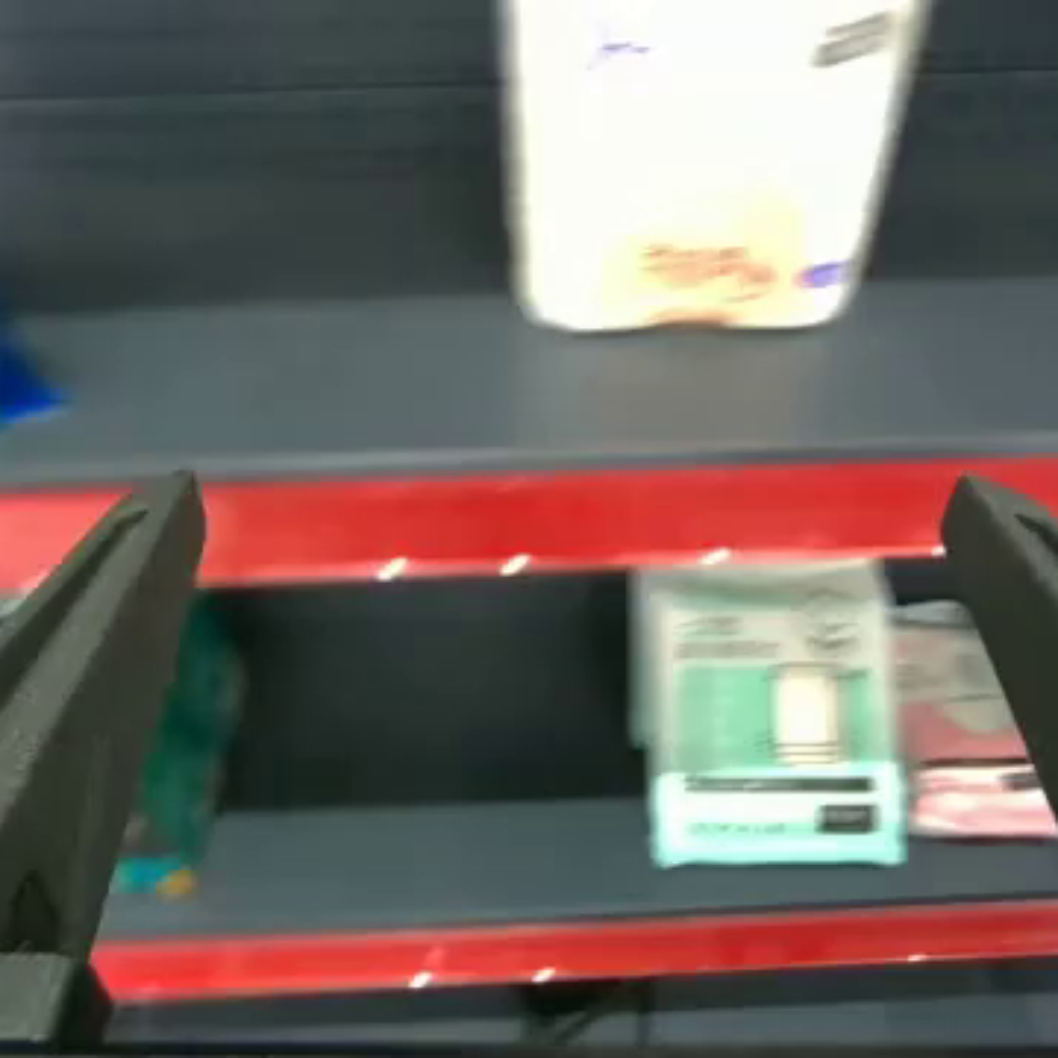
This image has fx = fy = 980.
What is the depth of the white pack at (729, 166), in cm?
41.5
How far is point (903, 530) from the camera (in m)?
0.383
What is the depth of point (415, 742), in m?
0.764
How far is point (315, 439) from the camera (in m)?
0.395
